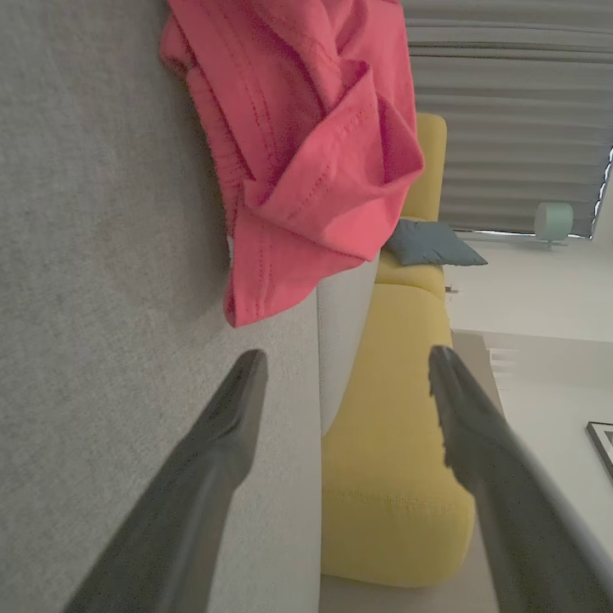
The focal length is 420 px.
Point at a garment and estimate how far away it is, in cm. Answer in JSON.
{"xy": [312, 154], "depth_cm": 15.3}
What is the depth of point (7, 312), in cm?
11.1
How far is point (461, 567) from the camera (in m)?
1.016
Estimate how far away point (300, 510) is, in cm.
41.8
